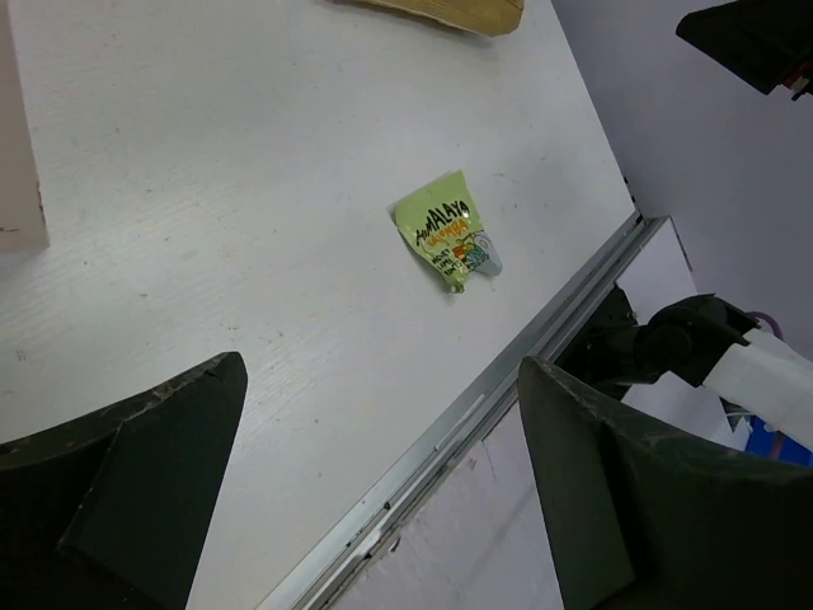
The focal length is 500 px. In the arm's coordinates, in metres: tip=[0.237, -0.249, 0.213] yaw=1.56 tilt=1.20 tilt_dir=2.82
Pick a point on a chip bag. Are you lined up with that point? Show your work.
Chip bag: at (438, 221)
Going straight down, the gripper lands at: (188, 389)
Error right in the picture ≈ 0.196 m
Error up in the picture ≈ 0.152 m
Picture right, in the arm's axes = (cos(yaw), sin(yaw)) = (cos(1.56), sin(1.56)) = (0.011, 1.000)
Picture up, in the arm's axes = (-sin(yaw), cos(yaw)) = (-1.000, 0.011)
Move = error right × picture right + error up × picture up = 0.196 × (0.011, 1.000) + 0.152 × (-1.000, 0.011) = (-0.150, 0.198) m
Target = tip + move = (0.237, -0.249) + (-0.150, 0.198) = (0.087, -0.051) m
Length of the move = √((-0.150)² + 0.198²) = 0.248 m
Lined up (within 0.02 m)? 0.248 ≥ 0.02, so no
